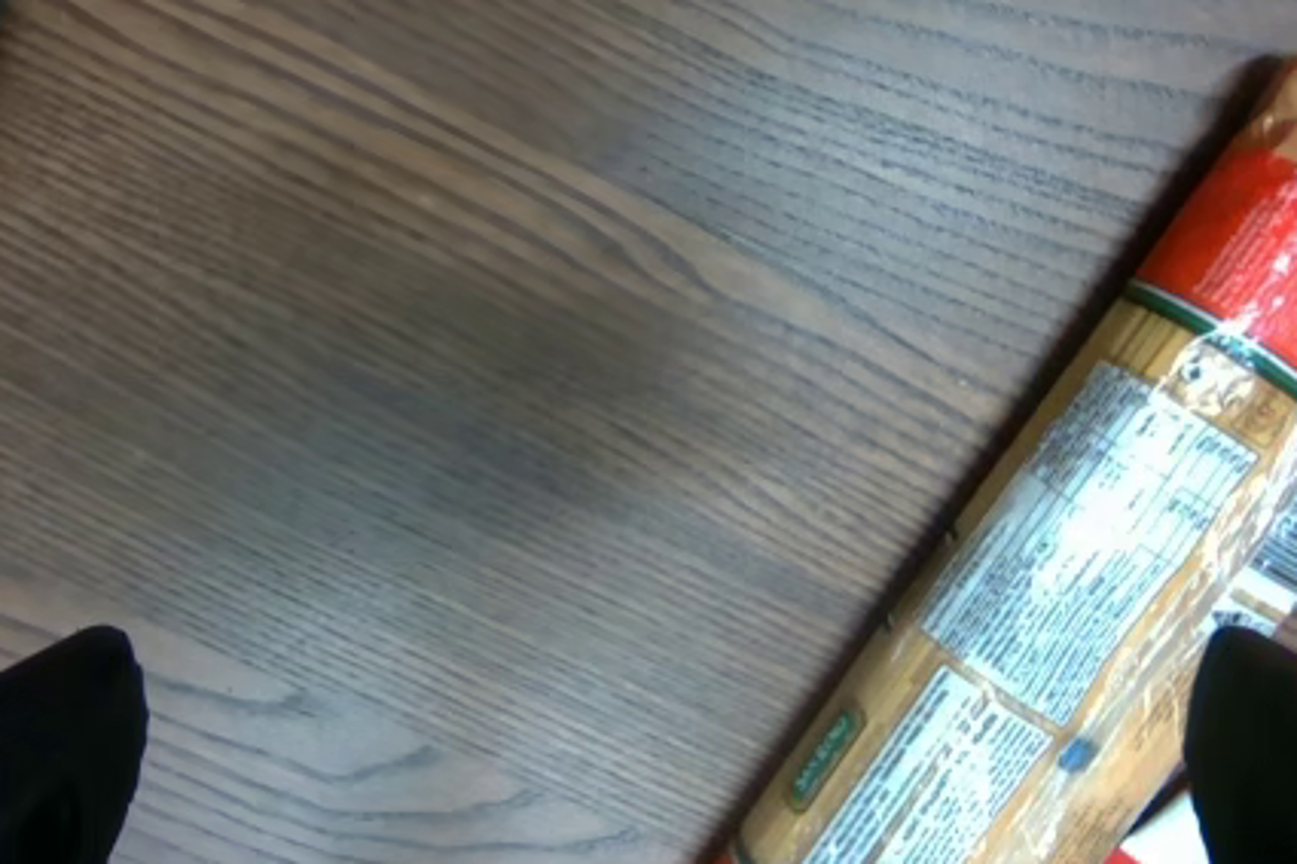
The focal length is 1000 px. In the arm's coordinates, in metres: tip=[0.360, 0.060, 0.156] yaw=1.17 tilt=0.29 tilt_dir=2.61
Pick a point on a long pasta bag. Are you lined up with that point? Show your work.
Long pasta bag: at (1136, 541)
Spot straight below the gripper: (623, 359)
Error right in the picture ≈ 0.122 m
Error up in the picture ≈ -0.039 m
Picture right, in the arm's axes = (cos(yaw), sin(yaw)) = (cos(1.17), sin(1.17)) = (0.390, 0.921)
Picture up, in the arm's axes = (-sin(yaw), cos(yaw)) = (-0.921, 0.390)
Move = error right × picture right + error up × picture up = 0.122 × (0.390, 0.921) + (-0.039) × (-0.921, 0.390) = (0.083, 0.097) m
Goal = tip + move = (0.360, 0.060) + (0.083, 0.097) = (0.443, 0.157) m
Length of the move = √(0.083² + 0.097²) = 0.128 m
Lined up (within 0.02 m)? 0.128 ≥ 0.02, so no
